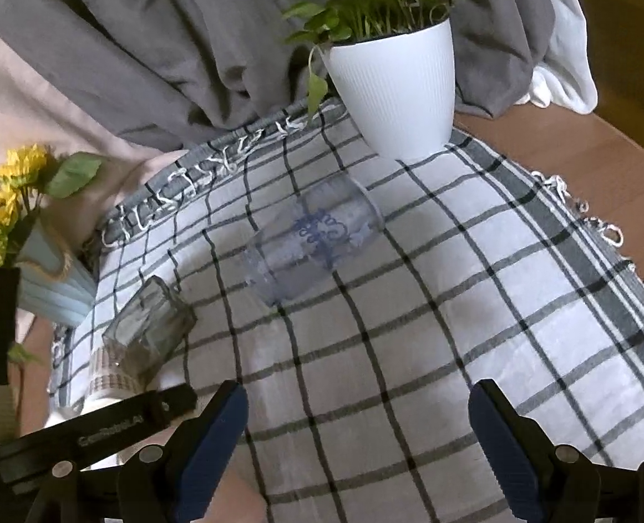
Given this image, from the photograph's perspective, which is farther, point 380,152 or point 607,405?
point 380,152

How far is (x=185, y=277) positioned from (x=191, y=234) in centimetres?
7.1

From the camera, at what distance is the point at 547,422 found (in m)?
0.17

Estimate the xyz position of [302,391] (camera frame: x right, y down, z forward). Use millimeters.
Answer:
(-17, 100, 251)

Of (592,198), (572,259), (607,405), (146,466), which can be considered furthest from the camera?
(592,198)

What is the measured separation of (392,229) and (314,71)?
183 millimetres

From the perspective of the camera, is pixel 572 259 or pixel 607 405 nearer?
pixel 607 405

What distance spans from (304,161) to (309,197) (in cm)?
17.9

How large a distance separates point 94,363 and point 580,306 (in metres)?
0.44

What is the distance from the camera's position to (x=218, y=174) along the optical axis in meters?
0.49

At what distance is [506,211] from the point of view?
28.0cm

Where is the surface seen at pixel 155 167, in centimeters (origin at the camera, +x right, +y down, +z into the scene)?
(-28.0, -16.0, 50.8)

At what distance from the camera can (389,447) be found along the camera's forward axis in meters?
0.20

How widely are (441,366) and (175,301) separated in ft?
0.81

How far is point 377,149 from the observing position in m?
0.39

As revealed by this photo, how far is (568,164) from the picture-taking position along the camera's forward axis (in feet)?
0.96

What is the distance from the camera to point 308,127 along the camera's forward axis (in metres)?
0.47

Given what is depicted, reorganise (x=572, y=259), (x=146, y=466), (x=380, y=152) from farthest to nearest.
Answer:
(x=380, y=152)
(x=572, y=259)
(x=146, y=466)

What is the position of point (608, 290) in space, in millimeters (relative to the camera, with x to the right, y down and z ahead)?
(224, 18, 199)

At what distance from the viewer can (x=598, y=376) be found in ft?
0.55

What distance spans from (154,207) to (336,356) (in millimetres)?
410

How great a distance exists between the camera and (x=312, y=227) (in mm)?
265

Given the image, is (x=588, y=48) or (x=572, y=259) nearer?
(x=572, y=259)
